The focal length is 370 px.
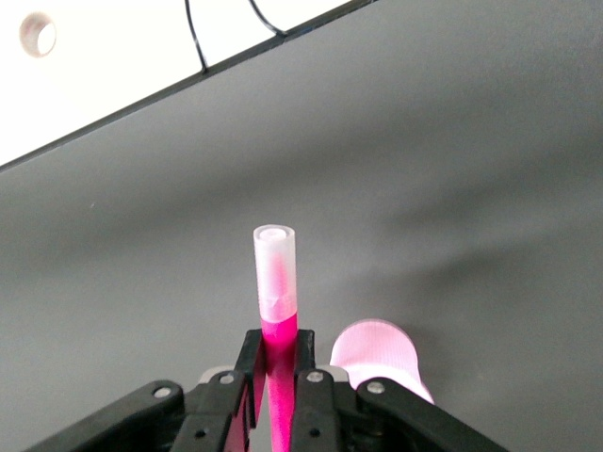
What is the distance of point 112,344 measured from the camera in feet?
1.317

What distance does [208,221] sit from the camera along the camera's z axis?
0.369 m

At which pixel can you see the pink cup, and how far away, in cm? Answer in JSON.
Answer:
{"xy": [378, 351], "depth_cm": 27.8}

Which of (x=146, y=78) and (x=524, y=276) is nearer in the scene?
(x=524, y=276)

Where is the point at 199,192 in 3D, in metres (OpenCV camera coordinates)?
(-0.106, -0.038, 0.369)

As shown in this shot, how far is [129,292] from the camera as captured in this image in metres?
0.393

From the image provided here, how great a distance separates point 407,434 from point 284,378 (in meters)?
0.066

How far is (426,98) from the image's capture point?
321mm

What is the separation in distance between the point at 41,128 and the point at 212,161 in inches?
8.01

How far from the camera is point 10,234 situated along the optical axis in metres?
0.416

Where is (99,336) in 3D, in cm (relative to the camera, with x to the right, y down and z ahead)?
(-22.9, 11.9, 40.4)

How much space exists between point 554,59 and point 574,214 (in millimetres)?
129

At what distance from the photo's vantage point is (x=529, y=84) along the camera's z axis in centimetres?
30.4

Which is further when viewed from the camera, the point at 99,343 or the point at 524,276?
the point at 99,343

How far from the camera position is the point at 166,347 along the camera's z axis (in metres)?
0.389

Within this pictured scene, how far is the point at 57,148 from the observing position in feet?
1.300

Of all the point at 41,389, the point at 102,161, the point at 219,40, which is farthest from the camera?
the point at 41,389

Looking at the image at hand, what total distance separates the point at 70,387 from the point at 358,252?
0.365m

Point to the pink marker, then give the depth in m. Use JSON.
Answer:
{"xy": [274, 292], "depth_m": 0.134}
